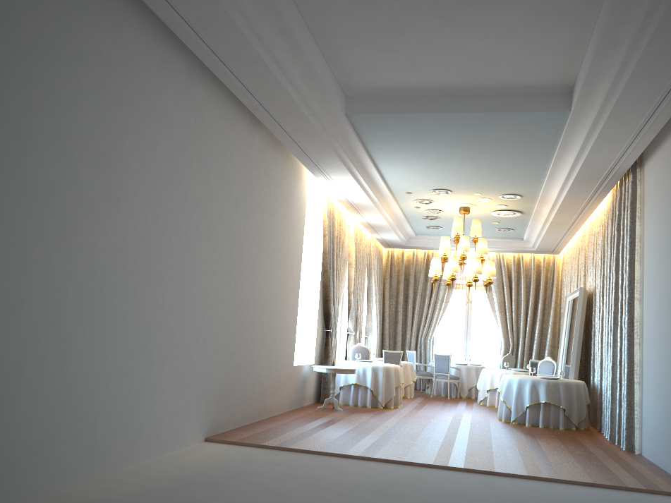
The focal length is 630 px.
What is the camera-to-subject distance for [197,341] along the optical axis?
719cm

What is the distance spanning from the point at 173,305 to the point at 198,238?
894mm

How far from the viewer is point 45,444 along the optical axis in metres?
4.72

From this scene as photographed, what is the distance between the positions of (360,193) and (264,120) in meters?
4.00

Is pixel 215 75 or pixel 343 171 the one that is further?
pixel 343 171

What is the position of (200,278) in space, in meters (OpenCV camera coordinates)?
(-1.55, 0.31, 7.20)

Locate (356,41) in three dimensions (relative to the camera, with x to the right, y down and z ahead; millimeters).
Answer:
(234, -2320, 6934)

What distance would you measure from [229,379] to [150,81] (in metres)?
3.94

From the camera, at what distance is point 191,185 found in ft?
22.6

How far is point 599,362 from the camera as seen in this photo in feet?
36.5

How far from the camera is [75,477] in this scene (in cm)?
509

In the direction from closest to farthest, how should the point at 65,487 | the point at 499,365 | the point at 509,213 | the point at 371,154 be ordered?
the point at 65,487, the point at 371,154, the point at 509,213, the point at 499,365

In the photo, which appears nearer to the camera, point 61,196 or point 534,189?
point 61,196

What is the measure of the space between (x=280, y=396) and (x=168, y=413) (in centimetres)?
380

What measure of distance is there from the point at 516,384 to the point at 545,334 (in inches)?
266

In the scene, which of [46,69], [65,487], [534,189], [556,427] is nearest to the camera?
[46,69]

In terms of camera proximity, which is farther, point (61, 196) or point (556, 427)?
point (556, 427)

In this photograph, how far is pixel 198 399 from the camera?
726 centimetres

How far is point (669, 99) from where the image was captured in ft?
21.8

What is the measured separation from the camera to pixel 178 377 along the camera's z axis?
675cm

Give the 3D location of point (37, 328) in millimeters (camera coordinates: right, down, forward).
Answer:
(-2190, 564, 4590)

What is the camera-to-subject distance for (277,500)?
5.05 m

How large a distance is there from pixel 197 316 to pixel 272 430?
7.27 feet
